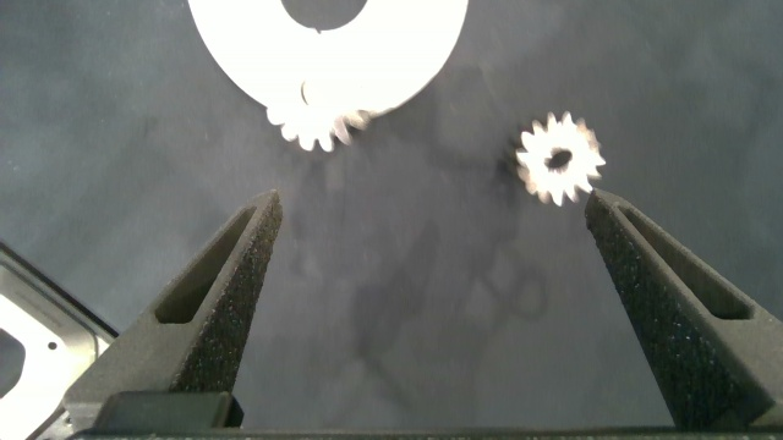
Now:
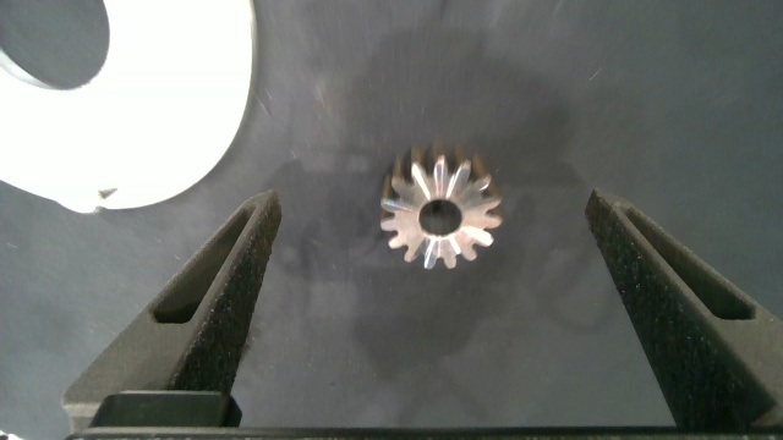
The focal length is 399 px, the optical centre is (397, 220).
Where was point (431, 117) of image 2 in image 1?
[555, 103]
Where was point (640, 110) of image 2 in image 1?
[688, 125]
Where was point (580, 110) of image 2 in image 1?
[651, 117]
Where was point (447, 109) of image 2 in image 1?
[567, 99]
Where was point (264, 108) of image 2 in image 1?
[446, 72]
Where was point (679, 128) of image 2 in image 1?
[711, 143]
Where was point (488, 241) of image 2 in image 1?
[586, 188]
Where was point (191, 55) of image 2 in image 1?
[416, 25]
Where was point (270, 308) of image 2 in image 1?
[392, 231]
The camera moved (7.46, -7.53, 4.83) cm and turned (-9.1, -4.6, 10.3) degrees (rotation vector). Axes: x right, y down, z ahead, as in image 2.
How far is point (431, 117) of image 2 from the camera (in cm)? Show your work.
Match in image 1: (555, 103)
Lens distortion: small
Corrected for the turn = (555, 103) rotated by (9.1, 4.6, -10.3) degrees = (574, -8)
Parallax in x = 574 - 431 = 143 px
Pixels from centre = 574 - 397 = 177 px
Depth = (focal length * move right - pixels from centre * move ahead) / parallax = (399 * 7.46 - 177 * 4.83) / 143 = (2976.54 - 854.91) / 143 = 2121.63 / 143 = 14.8 cm
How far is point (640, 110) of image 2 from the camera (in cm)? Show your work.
Match in image 1: (688, 125)
Lens distortion: small
Corrected for the turn = (688, 125) rotated by (9.1, 4.6, -10.3) degrees = (731, -16)
Parallax in y = -16 - 110 = -126 px
Pixels from centre = -16 - 220 = -236 px
Depth = (focal length * move down - pixels from centre * move ahead) / parallax = (399 * (-7.53) - (-236) * 4.83) / (-126) = (-3004.47 - (-1139.88)) / (-126) = -1864.59 / (-126) = 14.8 cm
